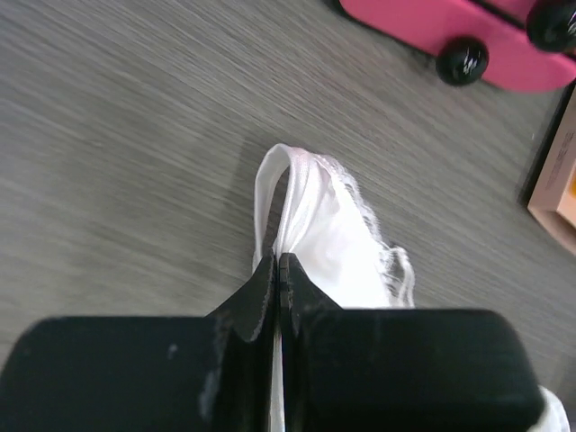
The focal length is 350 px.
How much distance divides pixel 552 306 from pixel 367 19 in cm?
30.0

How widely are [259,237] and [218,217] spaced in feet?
0.088

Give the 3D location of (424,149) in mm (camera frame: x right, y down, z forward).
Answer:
(99, -50, 257)

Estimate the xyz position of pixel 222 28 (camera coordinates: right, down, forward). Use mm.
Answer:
(-38, -108, 199)

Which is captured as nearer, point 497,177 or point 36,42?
point 36,42

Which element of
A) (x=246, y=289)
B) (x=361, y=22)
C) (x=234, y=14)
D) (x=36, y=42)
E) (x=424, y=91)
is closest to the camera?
(x=246, y=289)

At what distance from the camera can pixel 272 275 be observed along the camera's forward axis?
0.374ft

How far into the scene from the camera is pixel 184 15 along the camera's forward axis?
0.192 metres

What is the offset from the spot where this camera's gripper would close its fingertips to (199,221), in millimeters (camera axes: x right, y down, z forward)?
(-48, -16, 53)

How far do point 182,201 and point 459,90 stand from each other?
0.715 ft

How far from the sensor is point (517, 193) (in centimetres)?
29.5

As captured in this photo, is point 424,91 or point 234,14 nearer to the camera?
point 234,14

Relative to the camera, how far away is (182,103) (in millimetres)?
194

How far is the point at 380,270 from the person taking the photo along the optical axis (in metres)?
0.243

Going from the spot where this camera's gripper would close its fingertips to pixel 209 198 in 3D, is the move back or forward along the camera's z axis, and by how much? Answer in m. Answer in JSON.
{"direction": "forward", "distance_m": 0.054}

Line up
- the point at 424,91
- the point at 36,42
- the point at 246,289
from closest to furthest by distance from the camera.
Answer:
the point at 246,289 < the point at 36,42 < the point at 424,91

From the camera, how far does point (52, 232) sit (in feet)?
0.576

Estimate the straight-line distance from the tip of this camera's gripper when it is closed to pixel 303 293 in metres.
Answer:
0.053

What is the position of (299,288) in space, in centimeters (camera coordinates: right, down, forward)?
(0.3, 2.0, 10.1)

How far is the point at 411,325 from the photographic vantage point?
3.4 cm

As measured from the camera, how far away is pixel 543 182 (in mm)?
285

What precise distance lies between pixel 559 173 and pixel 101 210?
12.98 inches

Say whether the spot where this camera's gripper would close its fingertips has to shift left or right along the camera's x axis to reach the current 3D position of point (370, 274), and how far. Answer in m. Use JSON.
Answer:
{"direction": "right", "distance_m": 0.056}

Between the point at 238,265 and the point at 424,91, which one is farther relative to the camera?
the point at 424,91

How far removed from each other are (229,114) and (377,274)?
0.458 feet

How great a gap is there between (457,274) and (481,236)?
0.039 metres

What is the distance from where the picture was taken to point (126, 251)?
0.189 metres
